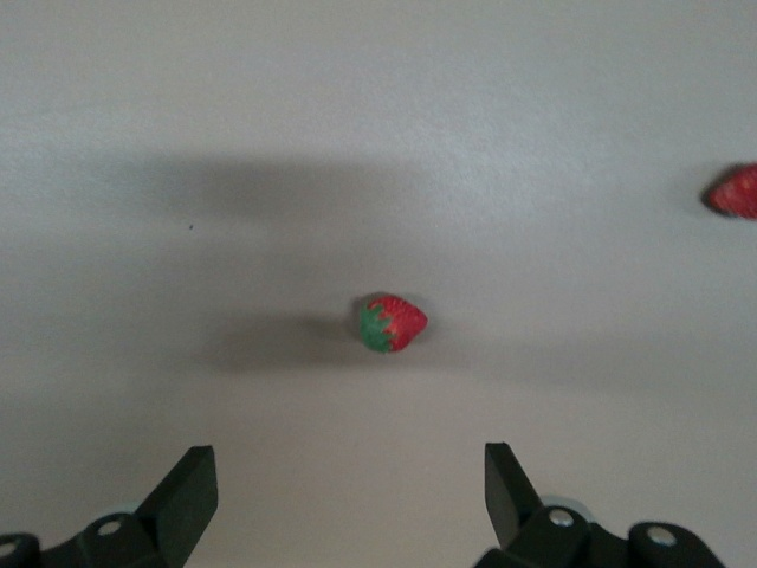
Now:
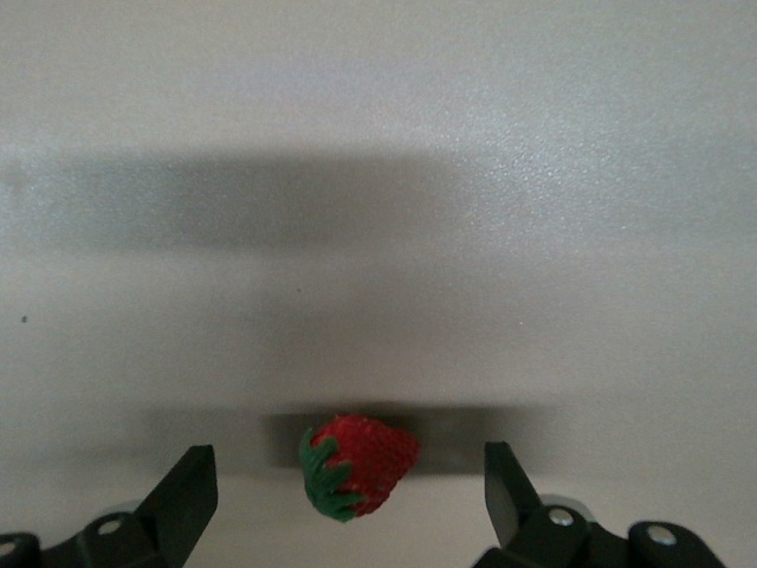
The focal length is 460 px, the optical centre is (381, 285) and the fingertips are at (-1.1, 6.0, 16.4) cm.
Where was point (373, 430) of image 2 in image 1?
[404, 306]
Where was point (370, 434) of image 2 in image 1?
[402, 307]
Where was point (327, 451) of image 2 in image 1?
[378, 311]
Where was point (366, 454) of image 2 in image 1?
[400, 316]
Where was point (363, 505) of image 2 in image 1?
[396, 342]
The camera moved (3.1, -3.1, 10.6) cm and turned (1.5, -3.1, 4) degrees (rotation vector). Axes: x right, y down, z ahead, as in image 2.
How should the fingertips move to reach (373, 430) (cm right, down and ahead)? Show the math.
Match in image 1: (404, 306)
Lens distortion: small
Without the rotation = (404, 306) rotated by (-1.5, 3.1, -4) degrees = (431, 316)
Shift in y = 316 - 430 = -114 px
Pixels from centre = 316 - 285 = 31 px
Depth = (focal length × move down - pixels from centre × move ahead) / shift = (460 × (-3.1) - 31 × 10.6) / (-114) = (-1426 - 328.6) / (-114) = -1754.6 / (-114) = 15.4 cm
Right of the camera = (x - centre x) × depth / focal length = (373 - 381) × 15.4 / 460 = -0.3 cm
Down from the camera = (y - centre y) × depth / focal length = (430 - 285) × 15.4 / 460 = 4.9 cm
From the fingertips = (right, down, depth) - fingertips = (-0.3, 4.9, 15.4) - (-1.1, 6.0, 16.4) = (0.8, -1.1, -1.0) cm
Would the fingertips close on that exact spot? maybe
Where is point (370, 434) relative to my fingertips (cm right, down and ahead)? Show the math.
Match in image 1: (402, 307)
Lens distortion: small
Without the rotation = (402, 307) rotated by (-1.5, 3.1, -4) degrees = (429, 317)
Shift in y = 317 - 434 = -117 px
Pixels from centre = 317 - 285 = 32 px
Depth = (focal length × move down - pixels from centre × move ahead) / shift = (460 × (-3.1) - 32 × 10.6) / (-117) = (-1426 - 339.2) / (-117) = -1765.2 / (-117) = 15.1 cm
Right of the camera = (x - centre x) × depth / focal length = (370 - 381) × 15.1 / 460 = -0.4 cm
Down from the camera = (y - centre y) × depth / focal length = (434 - 285) × 15.1 / 460 = 4.9 cm
From the fingertips = (right, down, depth) - fingertips = (-0.4, 4.9, 15.1) - (-1.1, 6.0, 16.4) = (0.7, -1.1, -1.3) cm
Would the fingertips close on that exact spot? maybe
